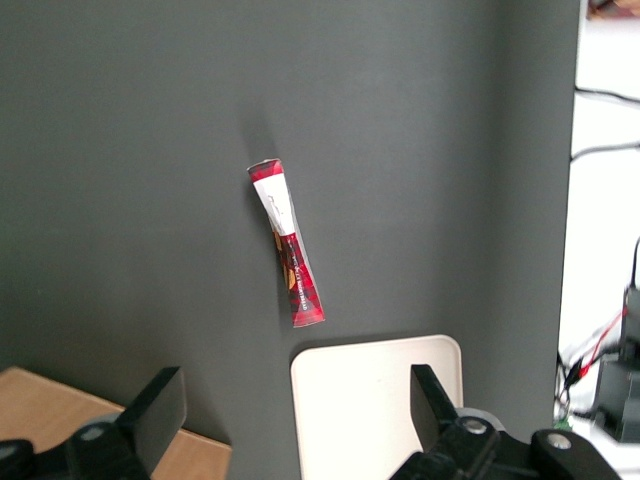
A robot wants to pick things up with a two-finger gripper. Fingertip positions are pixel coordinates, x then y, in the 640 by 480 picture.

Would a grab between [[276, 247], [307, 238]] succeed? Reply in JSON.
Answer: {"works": true}

